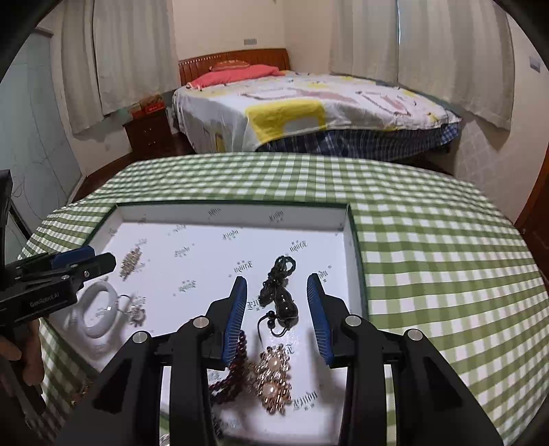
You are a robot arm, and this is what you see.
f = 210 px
Query: Camera distance of the gold pearl brooch at pixel column 272, row 377 in mm? Reply in plain English.
Result: Around 111 mm.
Query: distance camera the spot at pixel column 210, row 330
Measure in mm. Reply in plain English.
Result: Approximately 74 mm.
Query: Could you estimate how far the spot at pixel column 338, row 323 is from the camera in mm? Reply in plain English.
Result: It's about 78 mm away.
Query: Compute the depth of the spot at pixel column 116, row 196 in camera coordinates. Measure in mm. Reply in plain English.
Result: Roughly 349 mm.
Query: camera to the spot at pixel column 270, row 207 distance pls
Measure in mm. Reply in plain English.
Result: 223 mm or so.
Query: Quick one: depth of the spot at pixel column 144, row 229 in mm? Reply in plain English.
Result: 254 mm.
Query: Could you estimate how far the spot at pixel column 371, row 367 is from the camera in mm? Reply in plain English.
Result: The depth is 52 mm.
